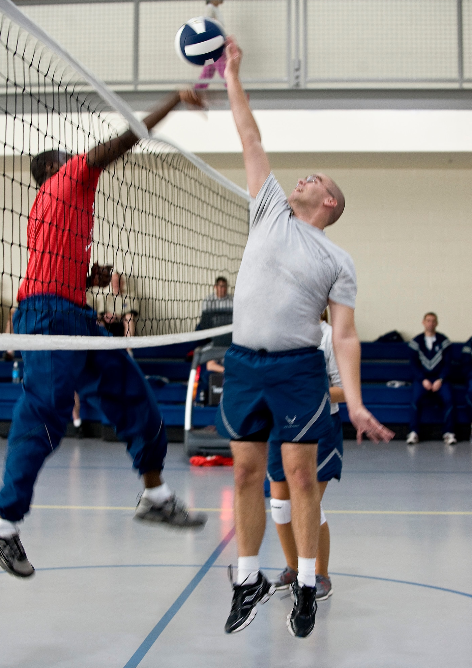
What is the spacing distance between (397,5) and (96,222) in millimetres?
4734

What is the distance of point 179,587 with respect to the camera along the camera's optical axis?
3.19 m

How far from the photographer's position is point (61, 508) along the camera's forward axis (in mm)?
4891

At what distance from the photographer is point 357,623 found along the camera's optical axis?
9.12 ft

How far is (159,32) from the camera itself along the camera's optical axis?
9.42 metres

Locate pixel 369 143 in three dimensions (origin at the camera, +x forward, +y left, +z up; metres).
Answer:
(8.55, -1.62, 2.30)

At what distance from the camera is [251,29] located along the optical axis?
9187 mm

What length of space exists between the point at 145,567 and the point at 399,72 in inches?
294

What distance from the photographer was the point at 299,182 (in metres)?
2.70

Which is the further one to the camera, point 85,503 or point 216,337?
point 216,337

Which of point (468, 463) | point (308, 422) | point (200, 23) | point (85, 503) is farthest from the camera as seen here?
point (468, 463)

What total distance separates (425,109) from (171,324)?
4.41m

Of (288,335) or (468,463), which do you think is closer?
(288,335)

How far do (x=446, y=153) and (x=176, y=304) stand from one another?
3.97 metres

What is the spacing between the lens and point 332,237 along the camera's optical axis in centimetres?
1003

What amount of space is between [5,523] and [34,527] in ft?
6.24

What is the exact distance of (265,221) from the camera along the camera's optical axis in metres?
2.62

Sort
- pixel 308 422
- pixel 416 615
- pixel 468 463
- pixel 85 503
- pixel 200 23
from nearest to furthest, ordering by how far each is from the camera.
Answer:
pixel 308 422, pixel 416 615, pixel 200 23, pixel 85 503, pixel 468 463

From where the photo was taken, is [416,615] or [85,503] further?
[85,503]

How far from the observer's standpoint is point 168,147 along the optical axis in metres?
3.98

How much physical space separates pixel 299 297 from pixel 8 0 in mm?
1363

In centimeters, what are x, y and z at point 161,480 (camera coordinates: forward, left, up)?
(293, 31, -61)

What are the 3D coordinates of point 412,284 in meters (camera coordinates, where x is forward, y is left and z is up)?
(9.97, -2.49, 0.70)
